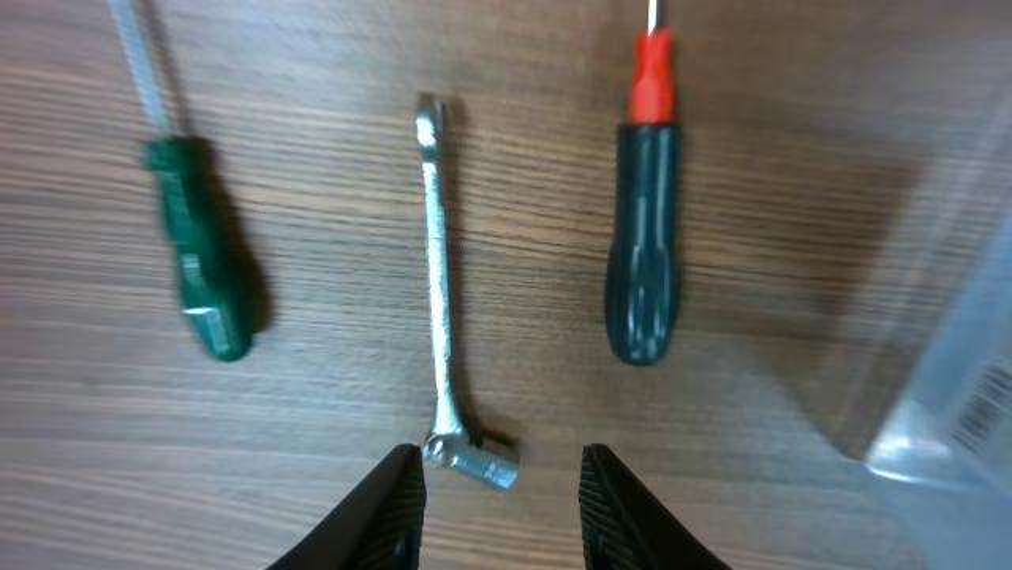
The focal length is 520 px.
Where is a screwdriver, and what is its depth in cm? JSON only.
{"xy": [641, 282], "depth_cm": 15.4}
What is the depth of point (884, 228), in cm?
16.4
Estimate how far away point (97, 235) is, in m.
0.173
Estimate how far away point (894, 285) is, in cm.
17.1
